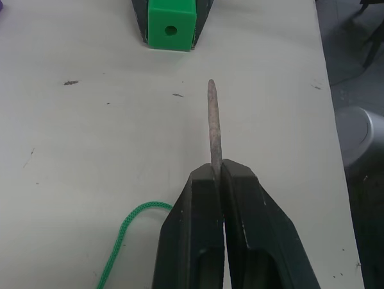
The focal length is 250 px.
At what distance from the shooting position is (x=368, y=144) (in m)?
0.293

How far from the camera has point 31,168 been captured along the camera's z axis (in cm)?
11.9

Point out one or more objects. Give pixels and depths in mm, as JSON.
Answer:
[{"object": "dark green block", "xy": [172, 22], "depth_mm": 150}]

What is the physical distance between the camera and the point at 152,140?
0.135 meters

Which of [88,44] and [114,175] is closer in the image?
[114,175]

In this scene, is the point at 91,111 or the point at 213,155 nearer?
the point at 213,155

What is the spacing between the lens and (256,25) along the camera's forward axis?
19.4 centimetres

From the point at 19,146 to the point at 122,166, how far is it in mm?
51

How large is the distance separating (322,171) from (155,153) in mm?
94

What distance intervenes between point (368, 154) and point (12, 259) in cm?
34.5

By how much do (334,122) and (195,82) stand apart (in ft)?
0.303

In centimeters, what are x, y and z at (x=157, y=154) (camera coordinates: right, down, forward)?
(-1.8, 0.5, 13.1)

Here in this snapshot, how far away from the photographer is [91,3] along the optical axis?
0.181 meters

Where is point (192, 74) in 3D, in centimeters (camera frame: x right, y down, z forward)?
(0.0, -4.5, 16.1)

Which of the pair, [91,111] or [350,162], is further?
[350,162]

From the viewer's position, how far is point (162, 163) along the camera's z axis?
129 mm

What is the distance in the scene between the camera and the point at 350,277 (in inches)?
4.55

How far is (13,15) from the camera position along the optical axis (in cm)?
16.5
